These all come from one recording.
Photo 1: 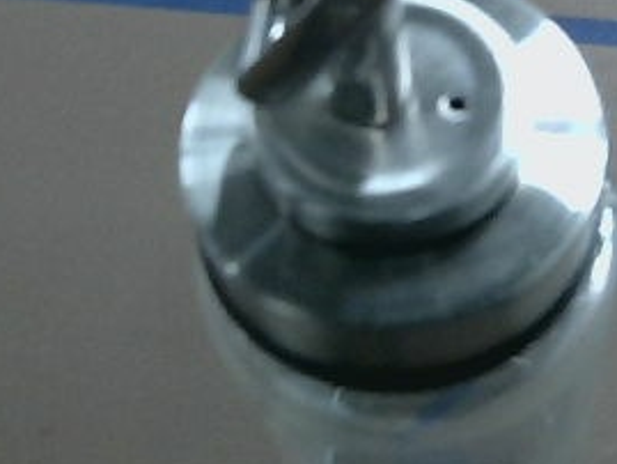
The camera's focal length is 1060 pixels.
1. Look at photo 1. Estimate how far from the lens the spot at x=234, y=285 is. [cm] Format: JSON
{"value_cm": 12.2}
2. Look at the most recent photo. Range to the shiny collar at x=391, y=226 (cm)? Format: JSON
{"value_cm": 11.5}
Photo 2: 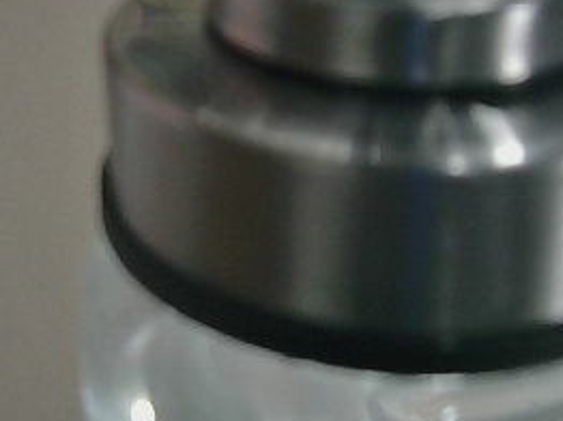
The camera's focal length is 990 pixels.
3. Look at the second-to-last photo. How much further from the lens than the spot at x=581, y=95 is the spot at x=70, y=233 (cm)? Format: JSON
{"value_cm": 19.3}
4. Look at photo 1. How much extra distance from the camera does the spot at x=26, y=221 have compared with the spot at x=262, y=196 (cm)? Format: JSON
{"value_cm": 19.9}
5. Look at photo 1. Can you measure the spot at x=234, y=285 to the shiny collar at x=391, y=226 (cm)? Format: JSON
{"value_cm": 1.9}
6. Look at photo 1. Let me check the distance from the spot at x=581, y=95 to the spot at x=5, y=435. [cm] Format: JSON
{"value_cm": 21.2}
